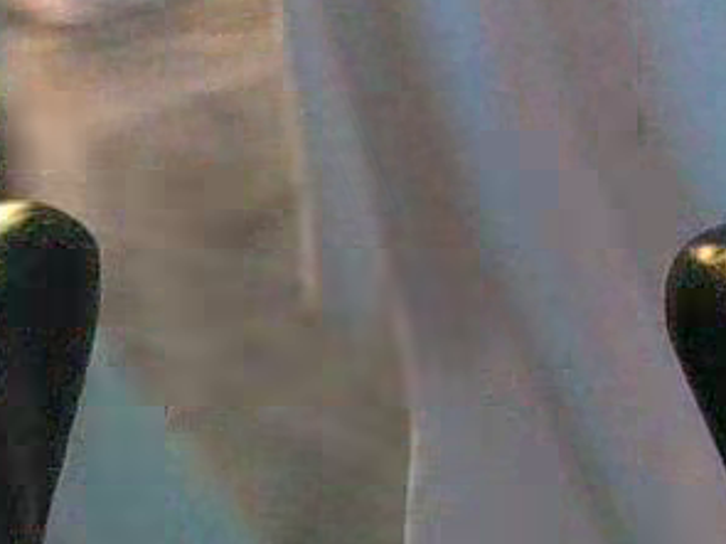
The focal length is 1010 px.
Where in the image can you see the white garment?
[618,112]

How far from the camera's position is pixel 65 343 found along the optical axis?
0.090 metres

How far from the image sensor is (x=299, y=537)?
2.880 feet

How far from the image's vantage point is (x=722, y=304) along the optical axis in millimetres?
93

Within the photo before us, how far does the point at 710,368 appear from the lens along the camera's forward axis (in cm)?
9.5
